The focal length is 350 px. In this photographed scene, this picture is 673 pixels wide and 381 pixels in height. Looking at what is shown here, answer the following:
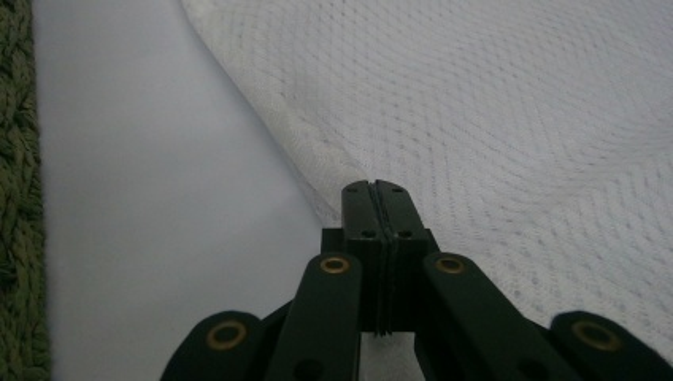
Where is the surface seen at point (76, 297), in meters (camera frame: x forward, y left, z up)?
(0.110, 0.084, -0.034)

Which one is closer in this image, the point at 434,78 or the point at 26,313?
the point at 26,313

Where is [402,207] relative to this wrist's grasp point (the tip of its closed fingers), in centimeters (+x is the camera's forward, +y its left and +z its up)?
(-2.6, -0.7, 0.3)

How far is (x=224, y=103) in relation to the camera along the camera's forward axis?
0.148 metres

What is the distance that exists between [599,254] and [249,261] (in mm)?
117

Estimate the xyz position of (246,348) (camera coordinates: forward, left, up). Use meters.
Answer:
(0.054, 0.014, -0.025)

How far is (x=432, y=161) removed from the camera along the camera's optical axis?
0.134 m

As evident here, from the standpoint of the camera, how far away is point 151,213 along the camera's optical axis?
4.90 inches

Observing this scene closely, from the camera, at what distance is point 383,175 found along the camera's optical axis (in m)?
0.126

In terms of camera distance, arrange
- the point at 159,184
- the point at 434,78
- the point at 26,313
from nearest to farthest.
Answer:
the point at 26,313, the point at 159,184, the point at 434,78

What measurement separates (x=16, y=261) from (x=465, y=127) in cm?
16.0

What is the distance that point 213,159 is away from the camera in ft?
0.442

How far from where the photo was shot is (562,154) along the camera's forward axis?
135 mm

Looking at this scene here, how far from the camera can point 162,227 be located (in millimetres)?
122

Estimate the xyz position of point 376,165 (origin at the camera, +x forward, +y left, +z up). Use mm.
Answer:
(132, -15, 10)

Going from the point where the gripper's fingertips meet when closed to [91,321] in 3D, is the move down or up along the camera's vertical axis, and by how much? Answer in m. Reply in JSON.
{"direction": "down", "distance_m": 0.033}

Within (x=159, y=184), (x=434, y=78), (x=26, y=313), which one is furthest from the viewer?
(x=434, y=78)

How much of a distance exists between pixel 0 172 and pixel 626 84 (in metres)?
0.243

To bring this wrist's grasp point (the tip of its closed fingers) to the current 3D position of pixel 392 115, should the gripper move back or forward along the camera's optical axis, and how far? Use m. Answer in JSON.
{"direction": "forward", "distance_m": 0.030}

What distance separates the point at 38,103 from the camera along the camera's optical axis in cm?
14.9

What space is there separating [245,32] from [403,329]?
15.3 centimetres

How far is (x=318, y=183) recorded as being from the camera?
11.1 cm

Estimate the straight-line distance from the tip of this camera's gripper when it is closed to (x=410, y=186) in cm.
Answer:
2.5

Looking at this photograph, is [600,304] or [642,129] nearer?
[600,304]

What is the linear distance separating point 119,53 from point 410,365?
0.182m

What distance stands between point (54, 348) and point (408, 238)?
111 millimetres

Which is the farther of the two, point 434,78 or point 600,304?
point 434,78
